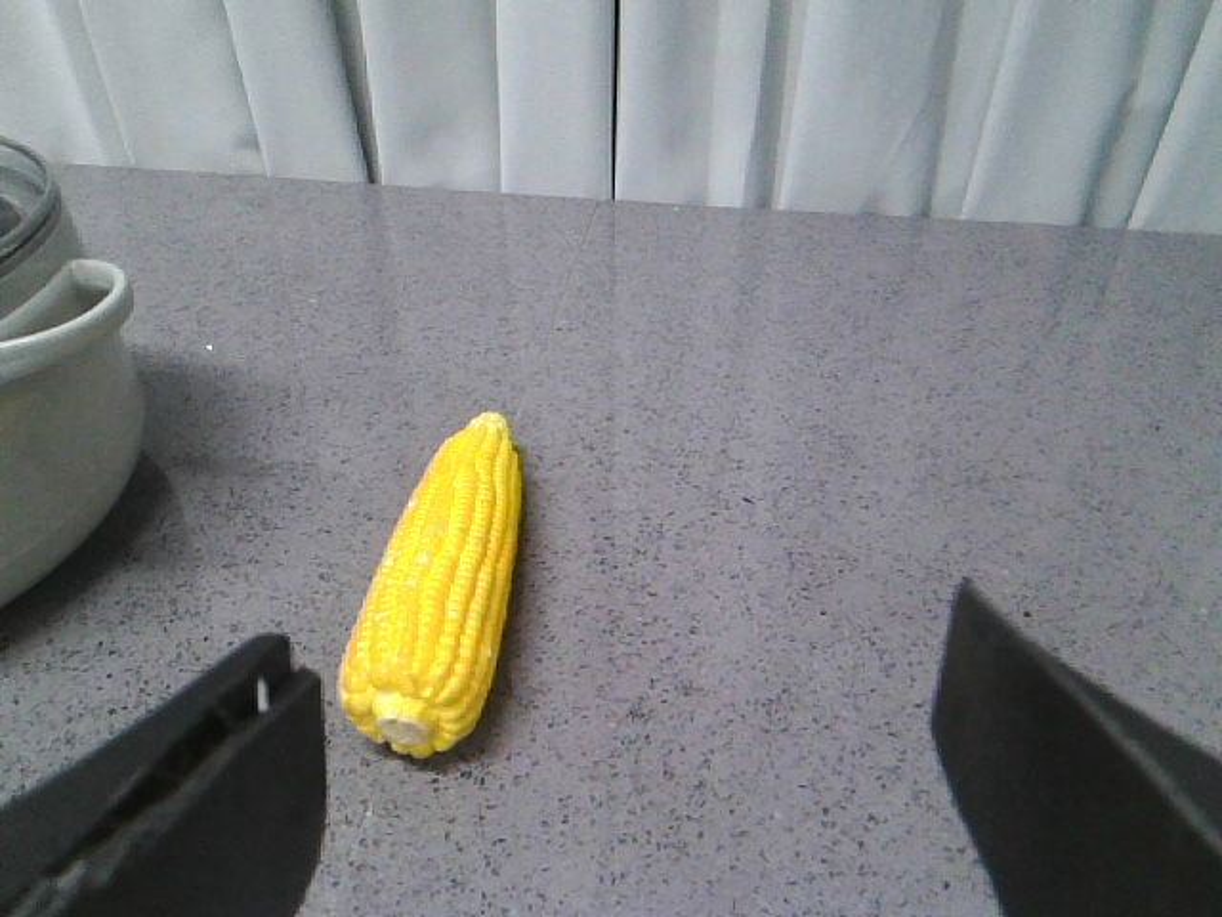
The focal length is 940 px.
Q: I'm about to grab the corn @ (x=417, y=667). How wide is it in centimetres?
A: Approximately 4.7 centimetres.
